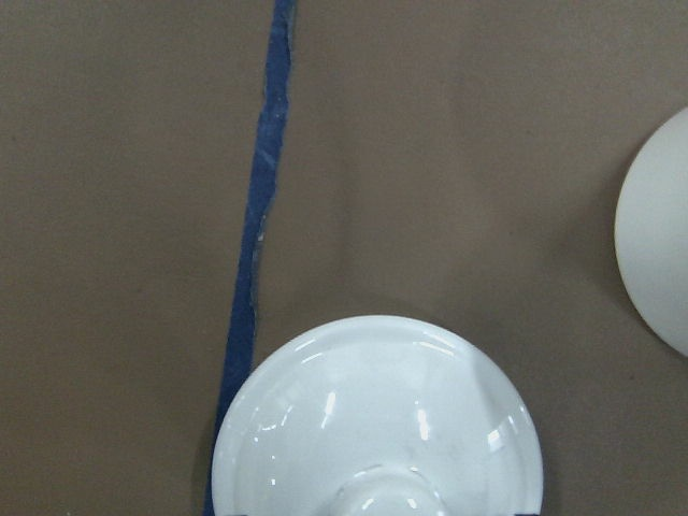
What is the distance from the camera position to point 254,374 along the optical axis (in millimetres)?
163

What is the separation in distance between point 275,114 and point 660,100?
134mm

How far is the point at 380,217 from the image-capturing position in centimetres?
17.2

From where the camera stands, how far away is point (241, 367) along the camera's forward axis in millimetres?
171

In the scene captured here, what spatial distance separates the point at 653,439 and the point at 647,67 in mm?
131

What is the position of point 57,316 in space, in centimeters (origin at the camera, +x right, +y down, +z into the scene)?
(-9.7, 1.9, 16.9)

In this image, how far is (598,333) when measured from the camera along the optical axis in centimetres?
17.5

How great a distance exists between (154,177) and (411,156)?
0.088m

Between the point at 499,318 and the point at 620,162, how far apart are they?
0.227 feet

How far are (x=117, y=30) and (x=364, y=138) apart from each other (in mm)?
91

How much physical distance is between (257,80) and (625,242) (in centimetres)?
13.6

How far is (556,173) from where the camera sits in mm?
174

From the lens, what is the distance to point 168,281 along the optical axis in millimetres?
170

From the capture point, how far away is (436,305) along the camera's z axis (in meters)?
0.173

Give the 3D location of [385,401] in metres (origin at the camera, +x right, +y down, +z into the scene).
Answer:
(0.013, 0.045, 0.159)

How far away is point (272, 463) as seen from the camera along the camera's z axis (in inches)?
6.23

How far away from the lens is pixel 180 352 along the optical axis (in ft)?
0.561

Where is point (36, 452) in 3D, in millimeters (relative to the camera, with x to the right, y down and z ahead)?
(-105, 65, 170)
